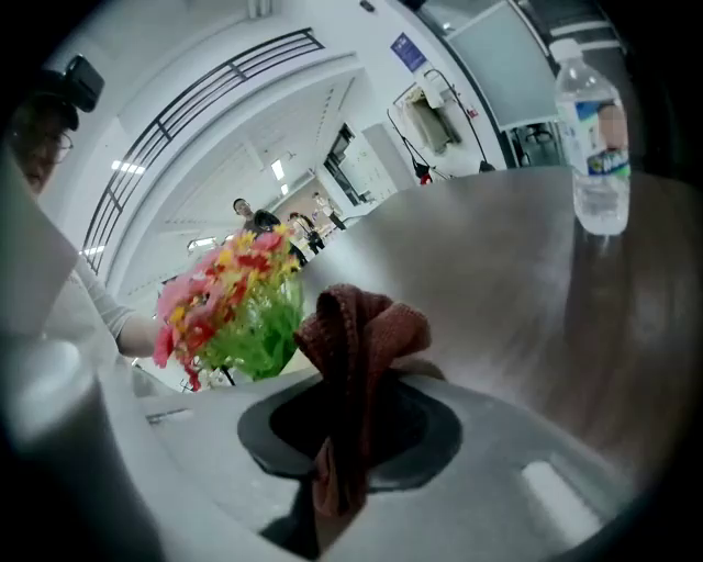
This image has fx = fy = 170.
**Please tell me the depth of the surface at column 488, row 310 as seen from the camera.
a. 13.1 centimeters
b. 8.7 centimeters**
a

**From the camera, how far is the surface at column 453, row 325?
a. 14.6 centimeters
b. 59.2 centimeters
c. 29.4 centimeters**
a

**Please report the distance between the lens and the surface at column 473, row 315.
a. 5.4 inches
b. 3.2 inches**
a

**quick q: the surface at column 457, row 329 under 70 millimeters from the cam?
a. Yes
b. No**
b

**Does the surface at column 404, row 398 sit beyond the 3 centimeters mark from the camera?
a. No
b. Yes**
b

